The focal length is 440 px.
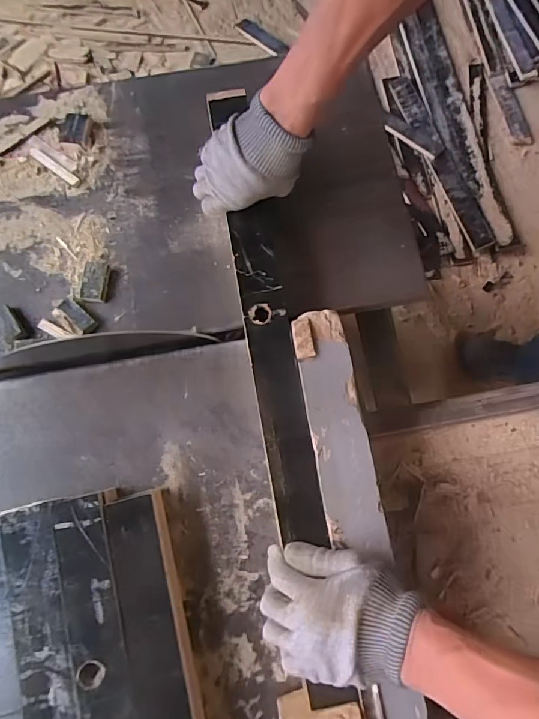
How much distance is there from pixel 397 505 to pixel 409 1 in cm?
50.5

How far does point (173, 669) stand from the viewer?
1.331 ft

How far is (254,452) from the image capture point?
0.502 m

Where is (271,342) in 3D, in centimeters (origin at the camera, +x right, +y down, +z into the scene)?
(0.2, -1.8, 47.1)

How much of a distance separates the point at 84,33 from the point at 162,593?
1857 millimetres

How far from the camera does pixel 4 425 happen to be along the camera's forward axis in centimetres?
50.4

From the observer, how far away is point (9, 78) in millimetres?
1506

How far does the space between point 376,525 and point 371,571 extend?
0.051 meters

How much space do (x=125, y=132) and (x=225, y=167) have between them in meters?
0.222

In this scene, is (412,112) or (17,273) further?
(412,112)

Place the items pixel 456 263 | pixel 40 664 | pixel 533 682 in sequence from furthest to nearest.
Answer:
pixel 456 263 → pixel 40 664 → pixel 533 682

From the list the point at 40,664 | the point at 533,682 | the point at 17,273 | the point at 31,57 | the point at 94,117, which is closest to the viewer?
the point at 533,682

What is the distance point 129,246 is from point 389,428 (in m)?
0.400

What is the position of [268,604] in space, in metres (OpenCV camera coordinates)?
(-0.001, 0.227, 0.409)

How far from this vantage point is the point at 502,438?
0.561 metres

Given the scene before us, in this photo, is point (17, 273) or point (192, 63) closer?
point (17, 273)

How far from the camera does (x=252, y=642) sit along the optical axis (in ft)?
1.524

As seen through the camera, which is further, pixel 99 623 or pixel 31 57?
pixel 31 57

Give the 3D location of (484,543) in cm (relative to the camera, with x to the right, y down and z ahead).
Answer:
(27.5, 23.5, 56.5)

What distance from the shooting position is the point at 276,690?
1.484 ft

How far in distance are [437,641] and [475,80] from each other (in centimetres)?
181.0

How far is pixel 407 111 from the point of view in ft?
4.916

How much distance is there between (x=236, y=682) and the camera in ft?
1.493
